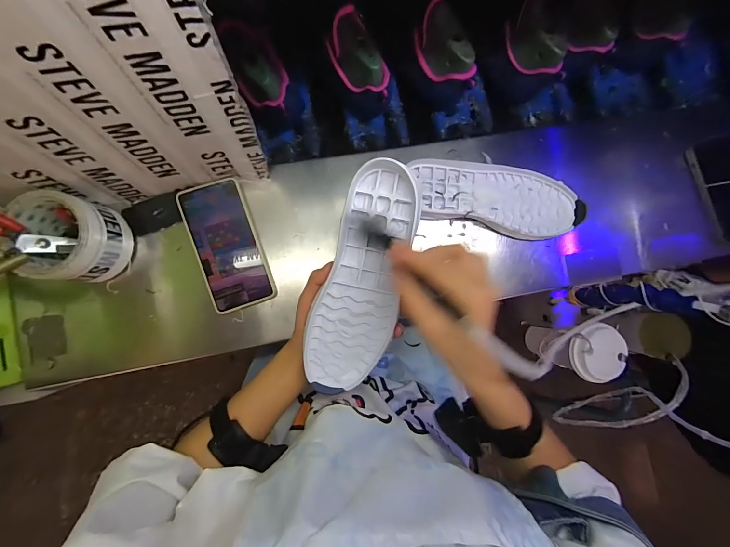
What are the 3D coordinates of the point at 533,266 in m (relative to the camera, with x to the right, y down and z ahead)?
(0.249, -0.010, 0.468)

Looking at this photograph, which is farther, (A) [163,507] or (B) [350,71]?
(B) [350,71]

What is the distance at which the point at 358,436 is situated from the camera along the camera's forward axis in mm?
314

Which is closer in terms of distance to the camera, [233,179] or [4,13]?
[4,13]

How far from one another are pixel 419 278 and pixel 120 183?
37.0cm

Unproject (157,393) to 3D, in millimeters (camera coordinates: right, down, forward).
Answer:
(-728, 422, 1115)

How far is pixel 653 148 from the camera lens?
50.3 centimetres

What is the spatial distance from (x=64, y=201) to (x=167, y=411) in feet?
3.351

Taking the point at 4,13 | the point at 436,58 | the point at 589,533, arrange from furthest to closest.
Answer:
1. the point at 436,58
2. the point at 589,533
3. the point at 4,13

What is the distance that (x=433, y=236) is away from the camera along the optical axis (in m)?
0.451

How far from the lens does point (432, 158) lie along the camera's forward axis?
453 mm

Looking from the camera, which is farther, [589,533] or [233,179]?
[233,179]

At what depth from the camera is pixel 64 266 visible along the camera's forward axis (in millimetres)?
336

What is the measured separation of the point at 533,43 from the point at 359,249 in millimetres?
392

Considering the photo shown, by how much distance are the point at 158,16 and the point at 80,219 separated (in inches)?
9.44

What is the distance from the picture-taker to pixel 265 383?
35.9 cm

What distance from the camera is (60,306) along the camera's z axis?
476 mm

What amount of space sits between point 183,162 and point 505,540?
0.465 meters

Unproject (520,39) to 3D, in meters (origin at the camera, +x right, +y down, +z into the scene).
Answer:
(0.217, -0.328, 0.446)

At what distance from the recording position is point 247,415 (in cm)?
34.5

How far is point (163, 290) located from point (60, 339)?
291mm

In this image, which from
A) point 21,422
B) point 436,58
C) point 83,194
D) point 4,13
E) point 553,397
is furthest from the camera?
point 21,422

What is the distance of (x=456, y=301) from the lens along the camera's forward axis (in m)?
0.265
